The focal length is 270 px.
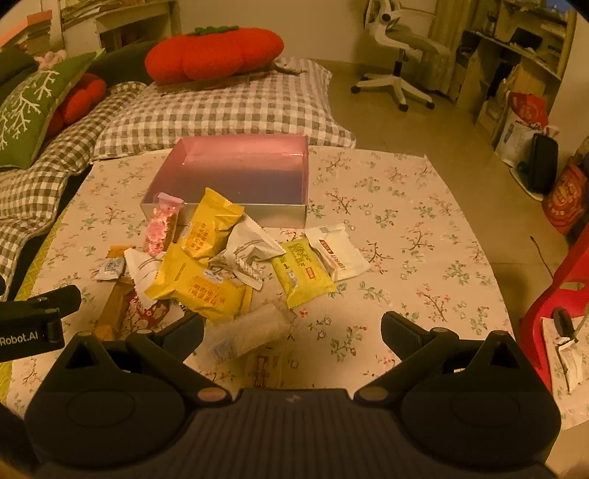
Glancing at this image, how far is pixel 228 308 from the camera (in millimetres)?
274

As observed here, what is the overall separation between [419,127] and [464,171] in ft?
1.381

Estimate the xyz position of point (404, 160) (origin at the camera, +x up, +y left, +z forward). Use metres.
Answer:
(0.192, -0.240, 0.526)

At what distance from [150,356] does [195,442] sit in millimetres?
39

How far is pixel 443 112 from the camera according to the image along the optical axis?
5.186ft

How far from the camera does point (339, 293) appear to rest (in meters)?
0.330

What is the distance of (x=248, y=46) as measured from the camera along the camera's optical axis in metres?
0.503

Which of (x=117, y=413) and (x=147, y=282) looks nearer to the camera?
(x=117, y=413)

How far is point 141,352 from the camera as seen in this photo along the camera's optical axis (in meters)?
0.071

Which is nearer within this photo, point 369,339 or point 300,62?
point 369,339

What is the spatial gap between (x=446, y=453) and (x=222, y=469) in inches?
1.58

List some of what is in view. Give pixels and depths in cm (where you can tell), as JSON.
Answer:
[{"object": "red stool", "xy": [560, 291]}, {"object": "yellow-green packet", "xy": [302, 273], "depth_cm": 31.8}, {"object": "office chair", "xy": [398, 44], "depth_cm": 114.2}, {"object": "clear packet", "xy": [250, 332]}, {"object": "white packet", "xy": [339, 251], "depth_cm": 35.4}]

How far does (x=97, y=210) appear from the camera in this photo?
411 millimetres

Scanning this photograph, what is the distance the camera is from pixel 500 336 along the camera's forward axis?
7.1cm

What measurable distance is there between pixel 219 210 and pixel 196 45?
474mm

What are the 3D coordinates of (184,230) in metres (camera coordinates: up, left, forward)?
(0.029, 0.160, 0.387)

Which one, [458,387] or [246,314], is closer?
[458,387]

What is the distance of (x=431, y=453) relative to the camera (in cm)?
3.5
